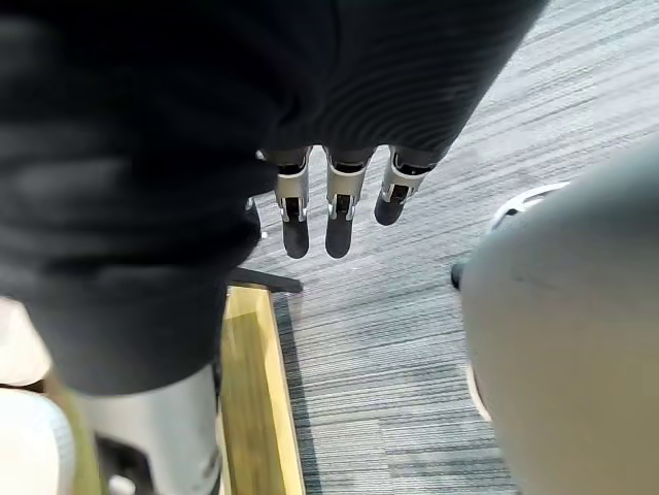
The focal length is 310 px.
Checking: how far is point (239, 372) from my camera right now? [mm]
~558 millimetres.
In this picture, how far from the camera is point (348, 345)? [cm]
~59.2 centimetres.
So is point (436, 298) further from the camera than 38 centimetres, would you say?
Yes.
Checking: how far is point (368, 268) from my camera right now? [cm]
~59.4 centimetres.
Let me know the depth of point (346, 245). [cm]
~18.0 centimetres.
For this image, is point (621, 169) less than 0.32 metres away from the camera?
Yes.
